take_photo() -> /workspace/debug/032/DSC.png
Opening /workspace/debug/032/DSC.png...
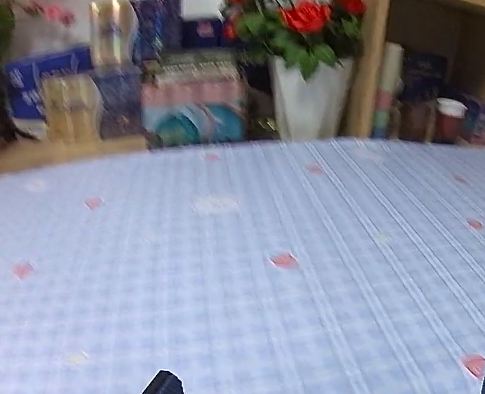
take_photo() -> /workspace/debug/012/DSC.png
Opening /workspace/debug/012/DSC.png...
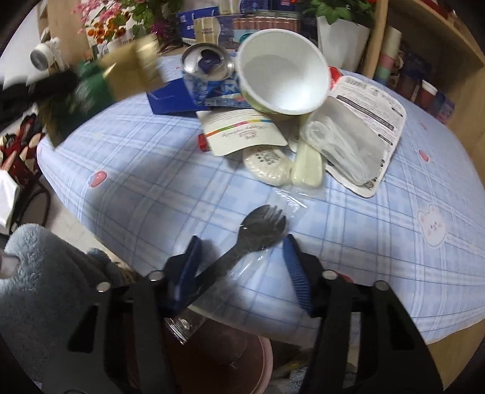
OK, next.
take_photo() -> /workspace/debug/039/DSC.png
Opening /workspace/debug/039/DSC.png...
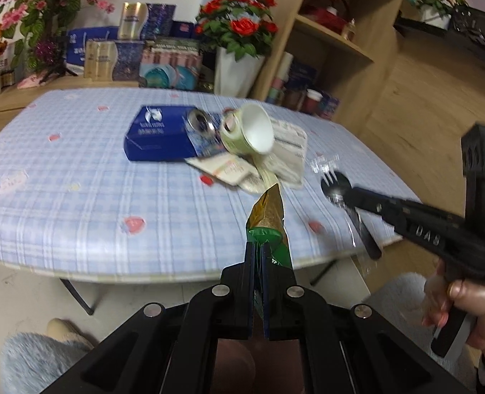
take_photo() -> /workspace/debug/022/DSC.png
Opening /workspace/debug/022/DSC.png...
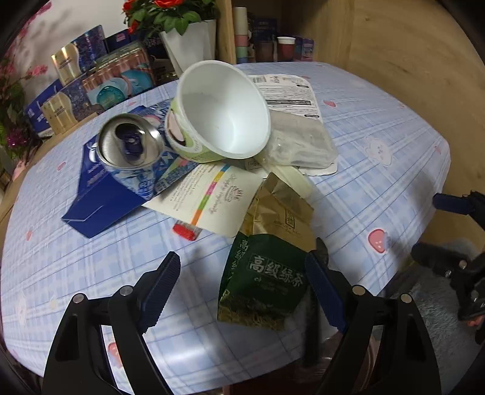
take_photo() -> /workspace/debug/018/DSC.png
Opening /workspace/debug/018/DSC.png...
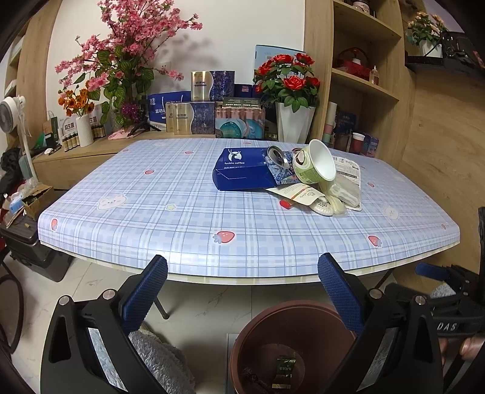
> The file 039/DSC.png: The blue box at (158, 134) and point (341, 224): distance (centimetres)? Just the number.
32.8
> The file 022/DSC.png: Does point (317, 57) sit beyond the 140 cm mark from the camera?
No.
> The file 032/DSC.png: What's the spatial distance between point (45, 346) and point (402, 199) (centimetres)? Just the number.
50.9
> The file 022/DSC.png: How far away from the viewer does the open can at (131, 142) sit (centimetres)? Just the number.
11.7
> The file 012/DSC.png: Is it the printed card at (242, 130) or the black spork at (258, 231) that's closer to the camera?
black spork
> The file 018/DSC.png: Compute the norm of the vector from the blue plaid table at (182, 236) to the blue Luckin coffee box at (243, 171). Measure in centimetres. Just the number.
16.6
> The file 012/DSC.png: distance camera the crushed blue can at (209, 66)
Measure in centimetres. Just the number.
15.4
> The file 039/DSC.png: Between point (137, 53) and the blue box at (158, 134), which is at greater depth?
point (137, 53)
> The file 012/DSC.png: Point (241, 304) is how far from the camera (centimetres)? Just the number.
10.9
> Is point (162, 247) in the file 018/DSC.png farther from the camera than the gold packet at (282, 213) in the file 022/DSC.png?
Yes.
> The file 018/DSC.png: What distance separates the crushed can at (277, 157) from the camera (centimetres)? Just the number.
32.6
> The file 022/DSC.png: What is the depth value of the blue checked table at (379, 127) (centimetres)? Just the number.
24.9
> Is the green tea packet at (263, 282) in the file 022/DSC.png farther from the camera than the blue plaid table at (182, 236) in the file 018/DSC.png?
No.
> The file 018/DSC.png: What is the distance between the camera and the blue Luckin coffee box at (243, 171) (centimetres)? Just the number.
34.6
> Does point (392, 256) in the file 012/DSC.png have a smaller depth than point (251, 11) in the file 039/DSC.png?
Yes.
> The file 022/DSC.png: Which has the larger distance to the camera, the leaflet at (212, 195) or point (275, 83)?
point (275, 83)
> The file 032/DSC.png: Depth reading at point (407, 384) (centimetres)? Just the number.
26.3
